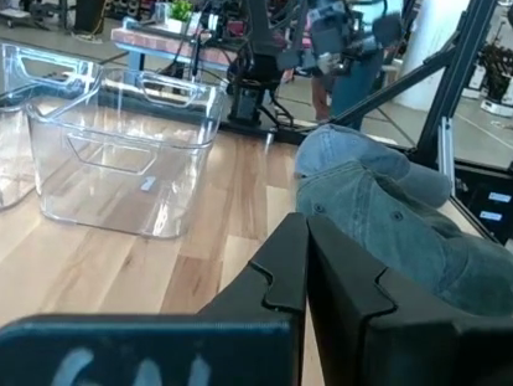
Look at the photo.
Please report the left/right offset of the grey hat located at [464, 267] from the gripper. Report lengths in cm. 18.1 cm to the right, approximately.
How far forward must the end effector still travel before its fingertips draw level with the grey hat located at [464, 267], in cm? Approximately 25.1 cm.
